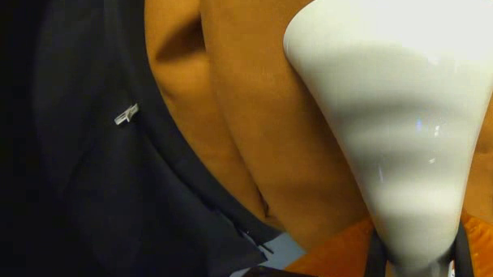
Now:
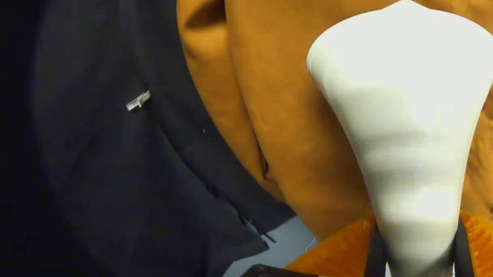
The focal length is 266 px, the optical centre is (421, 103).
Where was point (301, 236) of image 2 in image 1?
[295, 250]
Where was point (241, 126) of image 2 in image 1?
[238, 170]
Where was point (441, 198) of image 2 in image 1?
moved
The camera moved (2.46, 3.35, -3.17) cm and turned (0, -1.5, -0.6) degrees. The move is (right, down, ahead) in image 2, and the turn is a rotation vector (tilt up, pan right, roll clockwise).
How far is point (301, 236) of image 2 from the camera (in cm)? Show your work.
Same point in image 1: (295, 250)
Lens distortion: too large to triangulate
Depth by eye ≈ 99.5 cm
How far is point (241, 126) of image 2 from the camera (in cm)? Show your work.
Same point in image 1: (238, 170)
Lens distortion: too large to triangulate
Depth by eye ≈ 19.5 cm
